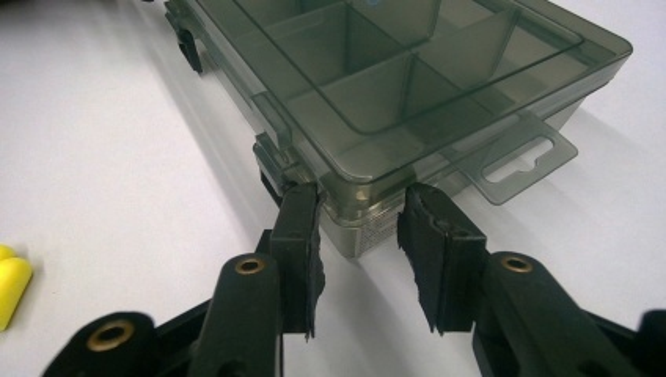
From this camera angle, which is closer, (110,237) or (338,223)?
(338,223)

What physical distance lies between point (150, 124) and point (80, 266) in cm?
7.8

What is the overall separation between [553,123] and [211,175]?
0.150m

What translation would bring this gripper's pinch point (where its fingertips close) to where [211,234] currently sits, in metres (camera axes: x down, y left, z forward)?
(0.012, 0.058, 0.027)

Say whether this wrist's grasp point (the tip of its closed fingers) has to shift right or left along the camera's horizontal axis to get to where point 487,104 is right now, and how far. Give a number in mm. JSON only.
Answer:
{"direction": "right", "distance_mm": 35}

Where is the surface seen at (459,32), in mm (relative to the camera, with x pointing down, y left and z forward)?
(-65, -53, 141)

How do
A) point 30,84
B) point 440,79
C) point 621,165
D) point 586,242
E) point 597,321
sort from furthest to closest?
point 30,84 → point 621,165 → point 586,242 → point 440,79 → point 597,321

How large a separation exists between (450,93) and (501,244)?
67 millimetres

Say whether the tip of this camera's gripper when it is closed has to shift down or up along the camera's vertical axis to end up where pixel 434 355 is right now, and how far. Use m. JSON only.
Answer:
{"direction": "down", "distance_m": 0.049}

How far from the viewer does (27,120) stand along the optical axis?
0.181 metres

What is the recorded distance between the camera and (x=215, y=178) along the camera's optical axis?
0.156m

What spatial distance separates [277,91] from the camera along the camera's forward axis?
0.096m

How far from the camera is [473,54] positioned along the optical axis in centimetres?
14.2

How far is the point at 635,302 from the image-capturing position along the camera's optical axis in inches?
4.77

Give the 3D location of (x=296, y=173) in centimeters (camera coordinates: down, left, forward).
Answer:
(-0.4, 1.0, 9.9)

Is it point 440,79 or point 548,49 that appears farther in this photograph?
point 548,49

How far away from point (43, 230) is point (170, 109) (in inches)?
3.17

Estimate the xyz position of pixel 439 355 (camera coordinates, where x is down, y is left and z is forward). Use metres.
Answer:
(0.056, -0.035, 0.113)

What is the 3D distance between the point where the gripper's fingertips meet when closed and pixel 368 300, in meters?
0.036

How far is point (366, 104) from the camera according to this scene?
0.096m

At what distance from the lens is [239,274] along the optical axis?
63mm

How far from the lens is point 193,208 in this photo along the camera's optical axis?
14.7 centimetres

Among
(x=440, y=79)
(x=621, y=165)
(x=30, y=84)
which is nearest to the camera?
(x=440, y=79)

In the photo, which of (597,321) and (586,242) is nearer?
(597,321)

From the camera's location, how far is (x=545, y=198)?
0.481 feet

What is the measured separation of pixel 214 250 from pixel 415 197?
0.287ft

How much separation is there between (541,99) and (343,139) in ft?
0.201
